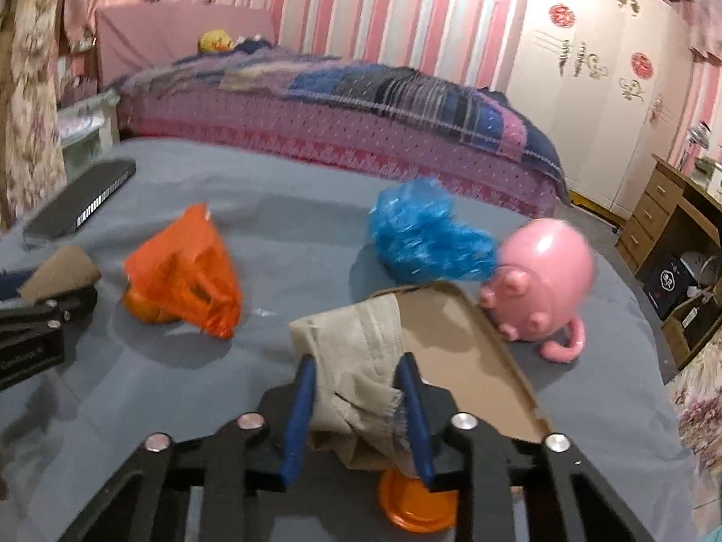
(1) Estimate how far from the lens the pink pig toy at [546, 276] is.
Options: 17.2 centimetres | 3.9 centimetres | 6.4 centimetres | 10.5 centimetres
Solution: 17.2 centimetres
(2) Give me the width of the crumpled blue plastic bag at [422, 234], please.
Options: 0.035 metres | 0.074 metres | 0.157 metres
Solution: 0.074 metres
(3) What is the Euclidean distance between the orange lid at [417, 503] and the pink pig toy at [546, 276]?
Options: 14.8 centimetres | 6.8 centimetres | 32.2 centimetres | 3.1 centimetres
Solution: 14.8 centimetres
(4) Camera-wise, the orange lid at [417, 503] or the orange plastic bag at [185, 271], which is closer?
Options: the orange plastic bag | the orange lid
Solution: the orange lid
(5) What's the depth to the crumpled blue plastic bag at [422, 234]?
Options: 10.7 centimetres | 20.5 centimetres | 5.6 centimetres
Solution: 20.5 centimetres
